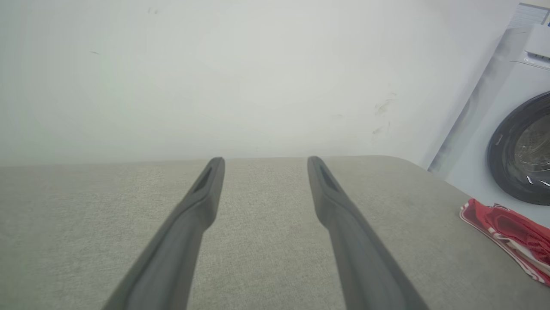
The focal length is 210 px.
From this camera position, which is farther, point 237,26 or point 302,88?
point 302,88

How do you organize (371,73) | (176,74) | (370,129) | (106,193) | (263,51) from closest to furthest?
(106,193) → (176,74) → (263,51) → (371,73) → (370,129)

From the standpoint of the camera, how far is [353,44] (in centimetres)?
60.2

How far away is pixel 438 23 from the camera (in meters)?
0.68

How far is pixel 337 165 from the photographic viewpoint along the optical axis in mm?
494

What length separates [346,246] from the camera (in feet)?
0.21

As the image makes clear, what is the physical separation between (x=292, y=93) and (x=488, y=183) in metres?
1.01

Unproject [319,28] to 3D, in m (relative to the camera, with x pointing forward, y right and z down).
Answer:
(0.545, 0.117, -0.313)

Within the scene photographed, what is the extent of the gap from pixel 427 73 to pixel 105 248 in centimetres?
100.2

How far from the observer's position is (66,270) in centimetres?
18.0

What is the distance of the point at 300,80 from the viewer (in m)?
0.59

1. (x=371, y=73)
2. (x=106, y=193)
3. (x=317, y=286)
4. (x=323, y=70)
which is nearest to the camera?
(x=317, y=286)

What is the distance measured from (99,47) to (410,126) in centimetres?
102.9

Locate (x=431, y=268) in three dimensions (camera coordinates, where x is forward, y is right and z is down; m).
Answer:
(0.264, 0.205, 0.158)

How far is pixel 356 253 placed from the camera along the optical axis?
0.06m

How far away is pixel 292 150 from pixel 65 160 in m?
0.59

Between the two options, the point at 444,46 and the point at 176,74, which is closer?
the point at 176,74

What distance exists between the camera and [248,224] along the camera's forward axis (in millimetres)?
273

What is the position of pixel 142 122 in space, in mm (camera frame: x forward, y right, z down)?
(486, -312, -58)

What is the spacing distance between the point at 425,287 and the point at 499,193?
105.0cm

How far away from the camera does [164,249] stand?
0.06m

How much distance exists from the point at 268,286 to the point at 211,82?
44.6 centimetres

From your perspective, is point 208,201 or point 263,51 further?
point 263,51
